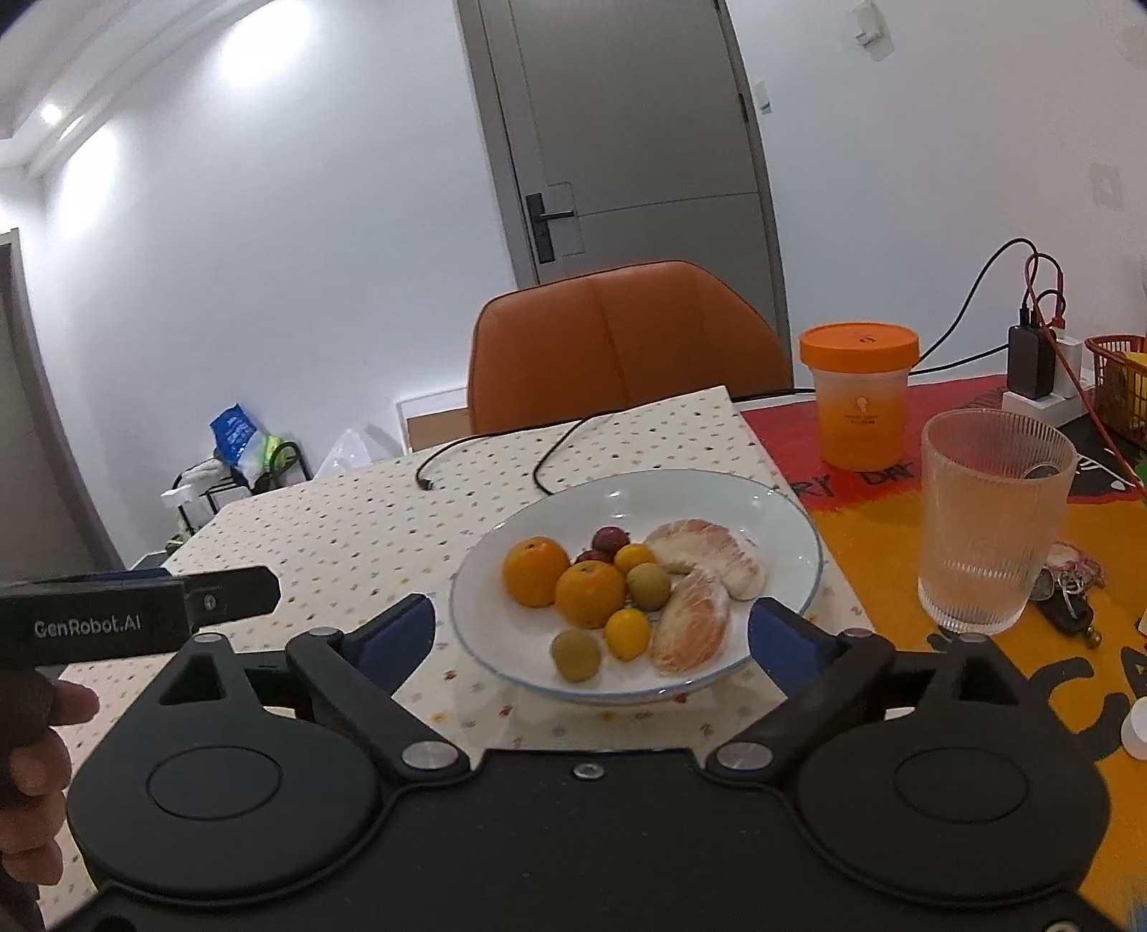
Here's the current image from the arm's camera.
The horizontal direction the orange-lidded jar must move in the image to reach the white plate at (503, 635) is left.
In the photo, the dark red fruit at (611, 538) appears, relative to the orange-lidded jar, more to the left.
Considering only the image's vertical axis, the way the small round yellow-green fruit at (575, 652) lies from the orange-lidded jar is down.
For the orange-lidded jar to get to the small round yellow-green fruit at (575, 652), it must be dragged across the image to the left.
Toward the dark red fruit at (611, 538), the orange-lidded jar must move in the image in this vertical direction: down.
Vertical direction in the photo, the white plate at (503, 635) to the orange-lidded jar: up.
